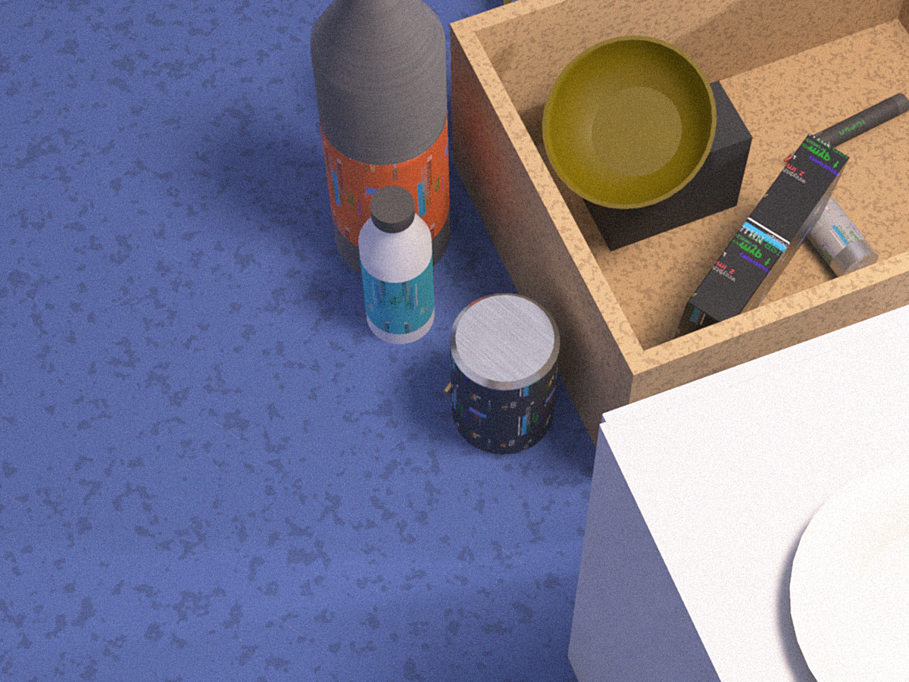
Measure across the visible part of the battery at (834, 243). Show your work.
Physical span ≈ 3.3 cm
Edge pixels: (821, 254), (856, 226)
Span in pixels = √((856 - 821)² + (254 - 226)²) = 45 px
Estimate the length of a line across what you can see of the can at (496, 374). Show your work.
Physical span ≈ 7.1 cm
Edge pixels: (451, 374), (557, 374)
Span in pixels = 557 - 451 = 106 px
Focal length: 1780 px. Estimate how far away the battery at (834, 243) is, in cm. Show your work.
Distance from the camera = focal length · physical span / span in pixels = 1780 · 3.3 / 45 = 130.5 cm
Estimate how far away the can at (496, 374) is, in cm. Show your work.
Distance from the camera = focal length · physical span / span in pixels = 1780 · 7.1 / 106 = 119.2 cm
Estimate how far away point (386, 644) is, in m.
1.20
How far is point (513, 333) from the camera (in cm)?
119.1
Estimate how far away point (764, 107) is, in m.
1.41
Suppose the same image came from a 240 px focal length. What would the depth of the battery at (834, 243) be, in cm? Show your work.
Distance from the camera = focal length · physical span / span in pixels = 240 · 3.3 / 45 = 17.6 cm
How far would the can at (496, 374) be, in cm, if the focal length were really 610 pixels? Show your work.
Distance from the camera = focal length · physical span / span in pixels = 610 · 7.1 / 106 = 40.9 cm
